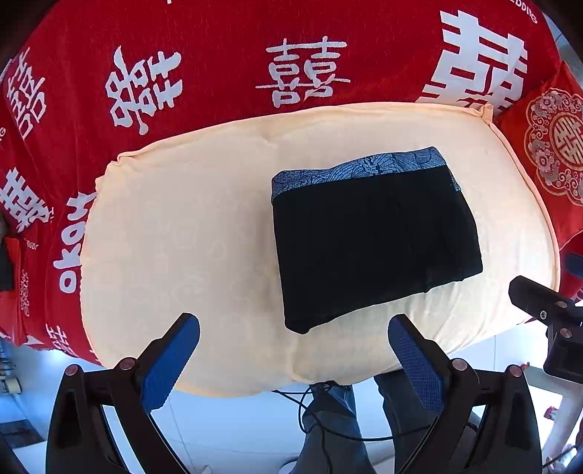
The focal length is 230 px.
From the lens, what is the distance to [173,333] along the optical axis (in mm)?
91

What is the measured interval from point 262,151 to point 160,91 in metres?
0.257

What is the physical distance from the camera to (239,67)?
340mm

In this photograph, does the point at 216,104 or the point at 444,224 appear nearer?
the point at 444,224

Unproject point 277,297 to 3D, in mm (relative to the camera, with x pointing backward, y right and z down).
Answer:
(-348, -22, 94)

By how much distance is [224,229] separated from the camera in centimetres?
38.0

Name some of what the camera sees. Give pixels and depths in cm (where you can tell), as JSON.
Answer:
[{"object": "cream cushion", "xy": [179, 237], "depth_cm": 38.4}, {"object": "black pants", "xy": [372, 237], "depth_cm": 26.7}, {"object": "black cable", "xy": [324, 431]}]

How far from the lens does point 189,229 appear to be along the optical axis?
0.386 metres

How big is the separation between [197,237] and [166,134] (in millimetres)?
265

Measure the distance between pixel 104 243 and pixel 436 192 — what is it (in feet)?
2.135

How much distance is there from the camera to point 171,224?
1.286ft

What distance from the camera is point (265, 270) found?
1.183 feet

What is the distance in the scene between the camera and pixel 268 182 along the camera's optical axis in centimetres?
40.0

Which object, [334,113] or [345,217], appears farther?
[334,113]

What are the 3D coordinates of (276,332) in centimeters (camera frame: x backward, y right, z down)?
(-33.1, -2.3, 14.7)

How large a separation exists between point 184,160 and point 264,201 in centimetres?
21.0

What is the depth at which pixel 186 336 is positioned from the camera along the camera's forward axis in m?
0.098
